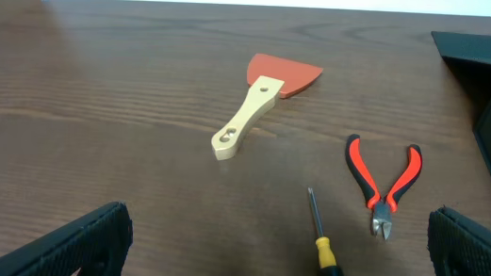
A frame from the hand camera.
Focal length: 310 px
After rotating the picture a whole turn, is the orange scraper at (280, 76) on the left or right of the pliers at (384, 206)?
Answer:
left
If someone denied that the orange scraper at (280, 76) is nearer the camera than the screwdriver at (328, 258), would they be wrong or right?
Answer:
right
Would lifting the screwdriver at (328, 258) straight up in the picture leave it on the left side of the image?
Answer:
no
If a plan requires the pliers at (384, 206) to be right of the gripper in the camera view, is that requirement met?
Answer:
yes
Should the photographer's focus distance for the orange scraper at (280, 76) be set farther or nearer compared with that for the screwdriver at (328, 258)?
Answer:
farther
